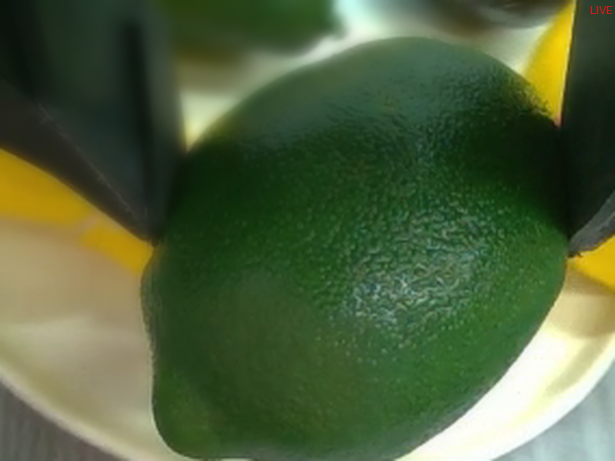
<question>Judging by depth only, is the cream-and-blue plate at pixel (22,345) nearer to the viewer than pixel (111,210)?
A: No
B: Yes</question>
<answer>A</answer>
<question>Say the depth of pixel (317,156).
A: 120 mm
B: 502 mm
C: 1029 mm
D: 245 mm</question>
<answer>A</answer>
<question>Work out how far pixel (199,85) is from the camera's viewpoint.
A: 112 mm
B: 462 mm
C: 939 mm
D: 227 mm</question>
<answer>D</answer>
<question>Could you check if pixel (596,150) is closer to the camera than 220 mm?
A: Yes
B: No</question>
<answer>A</answer>
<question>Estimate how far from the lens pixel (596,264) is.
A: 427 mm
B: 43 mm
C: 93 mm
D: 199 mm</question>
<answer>D</answer>
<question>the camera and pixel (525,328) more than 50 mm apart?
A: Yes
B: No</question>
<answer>A</answer>
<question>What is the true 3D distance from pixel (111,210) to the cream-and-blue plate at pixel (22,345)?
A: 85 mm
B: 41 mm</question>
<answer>A</answer>
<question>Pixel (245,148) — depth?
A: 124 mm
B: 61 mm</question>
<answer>A</answer>
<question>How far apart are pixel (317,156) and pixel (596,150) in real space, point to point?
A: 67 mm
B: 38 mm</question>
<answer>B</answer>
